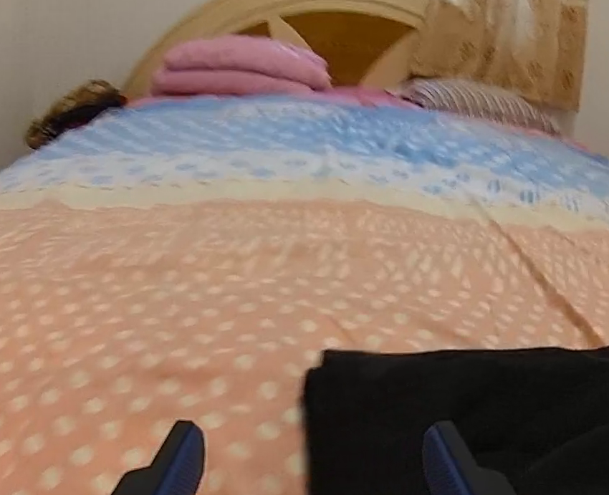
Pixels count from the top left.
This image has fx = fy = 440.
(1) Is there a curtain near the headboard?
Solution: Yes, on the right.
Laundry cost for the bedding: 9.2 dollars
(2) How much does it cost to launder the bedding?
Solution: Laundering the bedding costs 9.2 dollars.
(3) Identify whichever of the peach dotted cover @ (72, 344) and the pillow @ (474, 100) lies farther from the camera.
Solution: The pillow.
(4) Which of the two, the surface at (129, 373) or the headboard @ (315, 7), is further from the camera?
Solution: The headboard @ (315, 7).
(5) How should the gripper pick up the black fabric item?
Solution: Pinch a folded edge gently and lift slowly so that it stays folded.
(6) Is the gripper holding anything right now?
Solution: No, its two fingers are apart and nothing is gripped between them.
